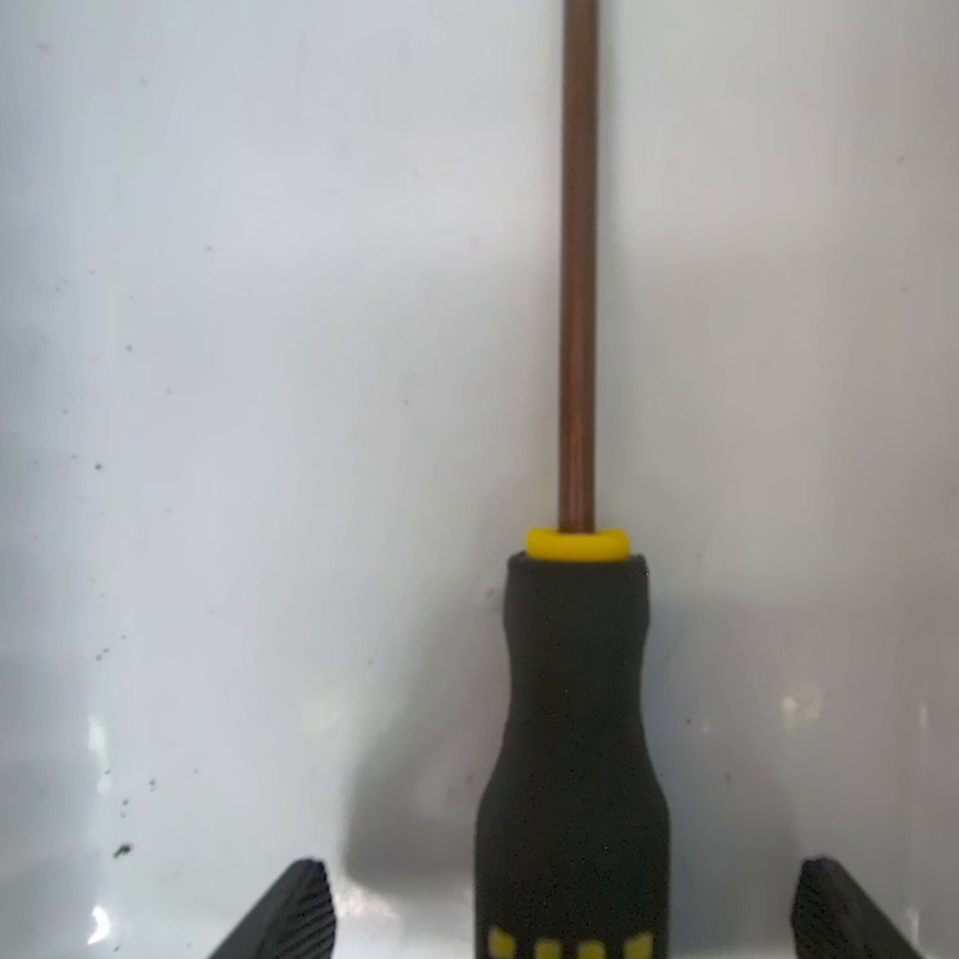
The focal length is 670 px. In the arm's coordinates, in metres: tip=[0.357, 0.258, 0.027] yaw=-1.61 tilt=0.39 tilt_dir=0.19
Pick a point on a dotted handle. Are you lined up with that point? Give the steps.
Dotted handle: pixel (574, 719)
Where the gripper would land: (571, 897)
Offset right in the image: about 0.001 m
Offset up in the image: about 0.027 m
Image right, in the arm's axes = (cos(yaw), sin(yaw)) = (cos(-1.61), sin(-1.61)) = (-0.039, -0.999)
Image up, in the arm's axes = (-sin(yaw), cos(yaw)) = (0.999, -0.039)
Move = offset right * image right + offset up * image up = 0.001 * (-0.039, -0.999) + 0.027 * (0.999, -0.039) = (0.027, -0.002) m
New position = tip + move = (0.357, 0.258) + (0.027, -0.002) = (0.384, 0.256) m
Distance to move = sqrt(0.027^2 + (-0.002)^2) = 0.027 m
Lined up (within 0.02 m)? 0.027 >= 0.02, so no
